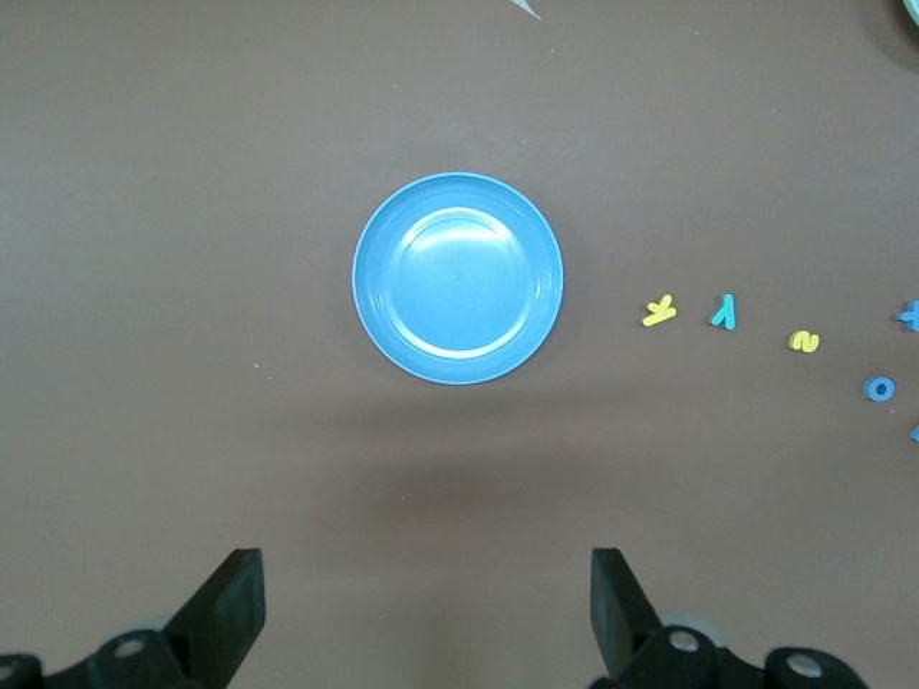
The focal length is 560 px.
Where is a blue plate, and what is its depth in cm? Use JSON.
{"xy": [457, 259], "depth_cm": 53.6}
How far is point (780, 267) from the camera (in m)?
0.540
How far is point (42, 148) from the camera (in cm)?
53.0
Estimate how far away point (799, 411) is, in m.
0.560
